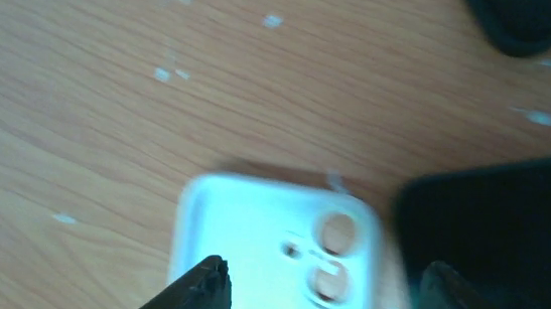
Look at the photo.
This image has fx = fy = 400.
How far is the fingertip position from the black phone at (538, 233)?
~71 millimeters

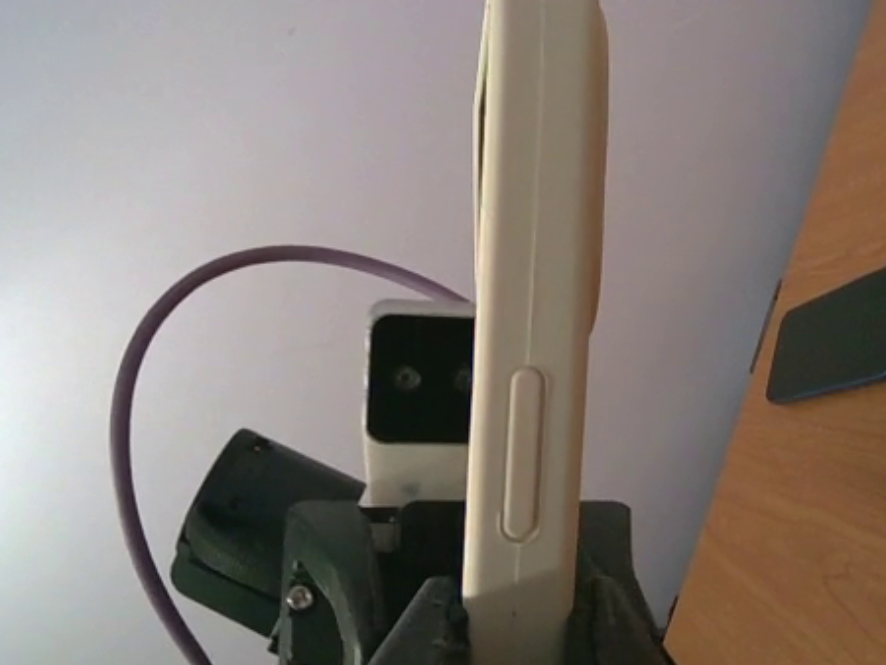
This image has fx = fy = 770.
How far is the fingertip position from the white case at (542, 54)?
~65 millimeters

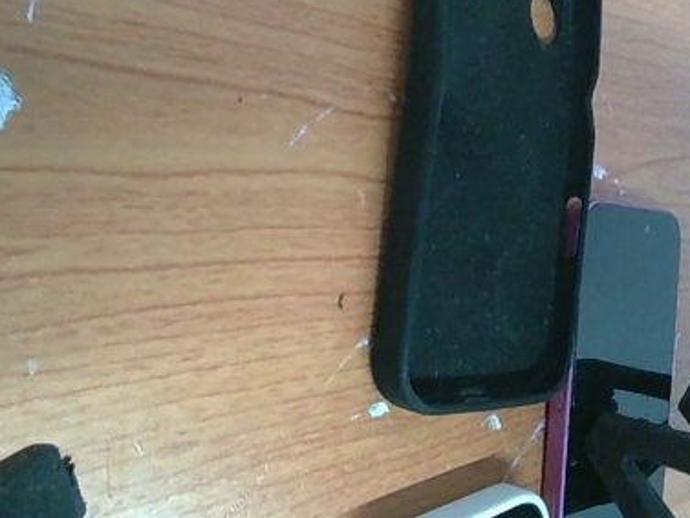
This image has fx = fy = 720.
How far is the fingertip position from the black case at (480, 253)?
~108 millimeters

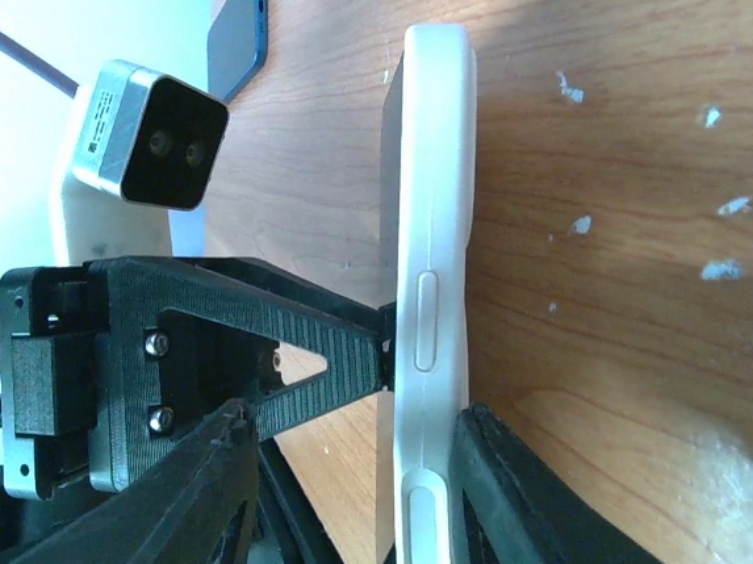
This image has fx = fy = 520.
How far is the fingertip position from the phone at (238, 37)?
~331 millimeters

